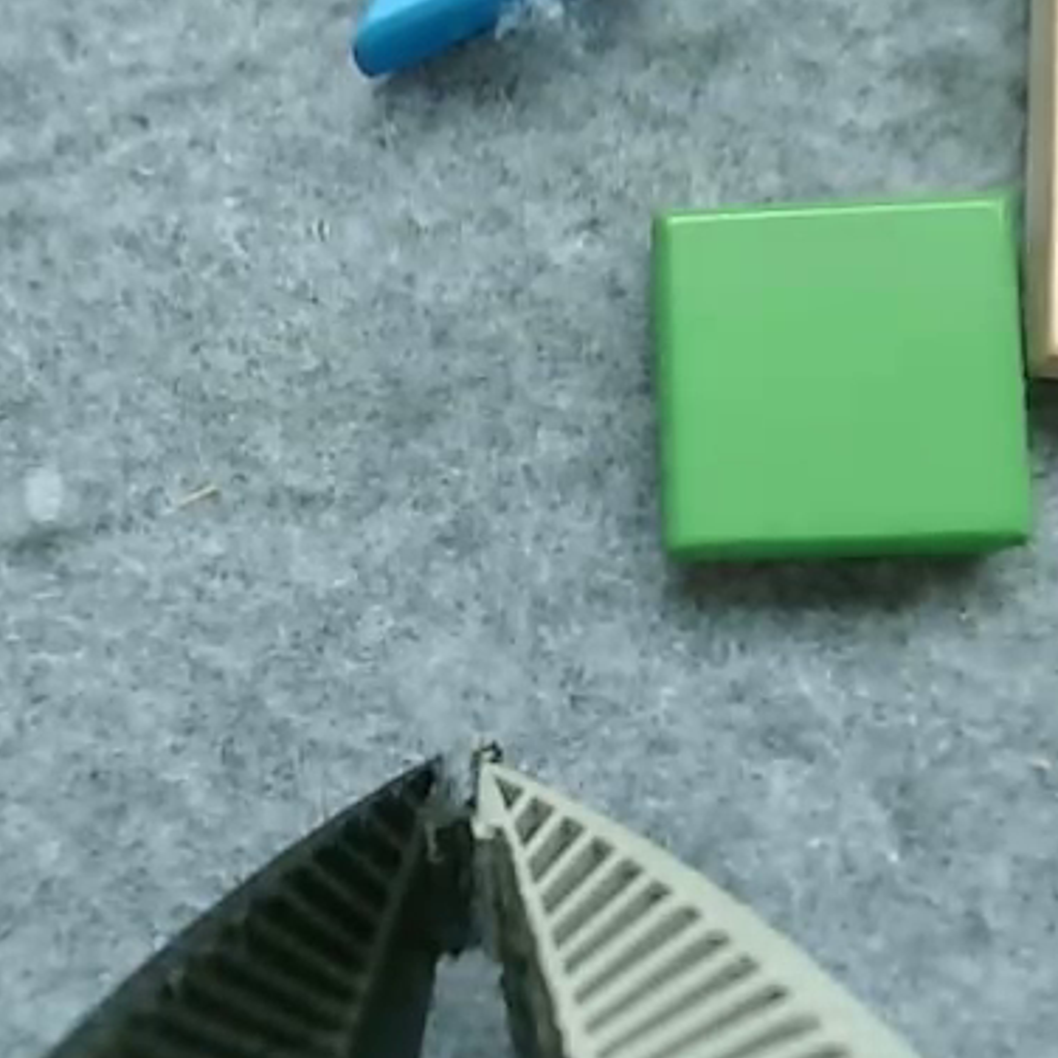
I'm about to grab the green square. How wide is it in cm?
4
